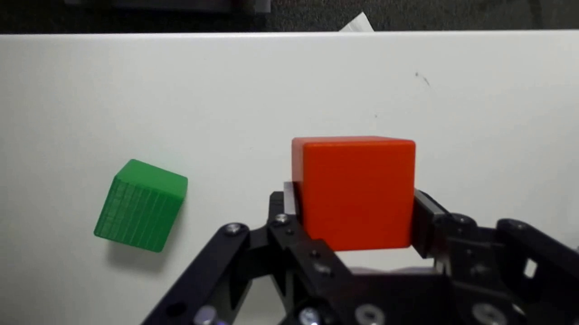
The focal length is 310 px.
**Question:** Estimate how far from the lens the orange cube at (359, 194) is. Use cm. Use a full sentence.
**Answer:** The depth of the orange cube at (359, 194) is 14.1 cm.

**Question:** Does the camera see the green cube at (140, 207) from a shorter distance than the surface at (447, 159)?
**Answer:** Yes

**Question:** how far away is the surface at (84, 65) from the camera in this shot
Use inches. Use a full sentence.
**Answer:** From where the picture was taken, the surface at (84, 65) is about 9.3 in away.

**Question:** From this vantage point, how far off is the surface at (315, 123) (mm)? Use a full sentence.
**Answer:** In this image, the depth of the surface at (315, 123) is roughly 288 mm.

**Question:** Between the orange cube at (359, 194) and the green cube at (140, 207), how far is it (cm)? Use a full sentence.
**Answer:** The 3D distance between the green cube at (140, 207) and the orange cube at (359, 194) comes to 16.1 cm.

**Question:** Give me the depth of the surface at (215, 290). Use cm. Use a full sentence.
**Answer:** From where the picture was taken, the surface at (215, 290) is about 8.9 cm away.

